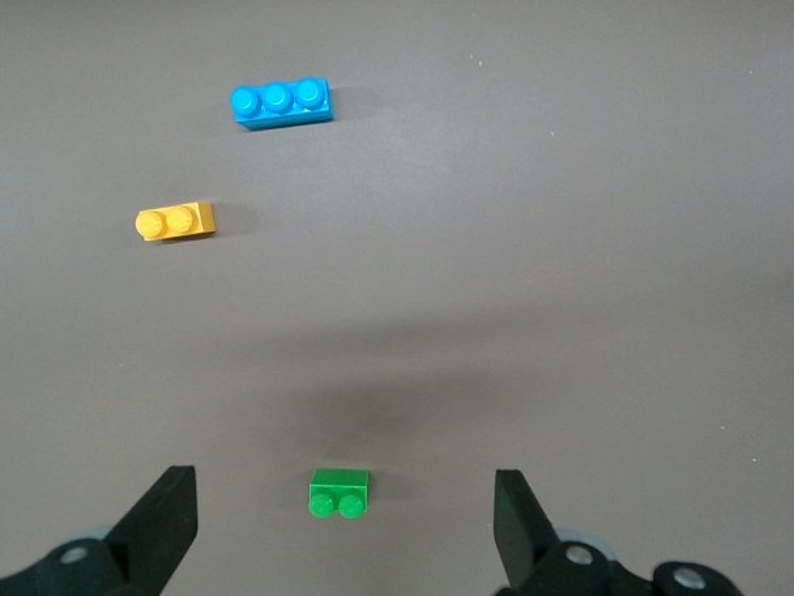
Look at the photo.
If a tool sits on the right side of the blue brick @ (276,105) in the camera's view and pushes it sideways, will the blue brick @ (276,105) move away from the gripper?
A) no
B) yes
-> B
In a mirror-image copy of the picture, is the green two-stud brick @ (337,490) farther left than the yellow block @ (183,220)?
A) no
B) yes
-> B
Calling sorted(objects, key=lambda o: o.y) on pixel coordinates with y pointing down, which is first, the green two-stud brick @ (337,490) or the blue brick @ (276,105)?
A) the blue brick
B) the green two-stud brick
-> A
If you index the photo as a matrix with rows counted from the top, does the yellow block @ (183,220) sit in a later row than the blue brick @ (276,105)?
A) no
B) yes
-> B
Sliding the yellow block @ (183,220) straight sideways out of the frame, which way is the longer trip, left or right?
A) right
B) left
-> A
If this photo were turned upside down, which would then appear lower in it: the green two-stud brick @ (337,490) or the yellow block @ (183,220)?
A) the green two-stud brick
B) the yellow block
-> B
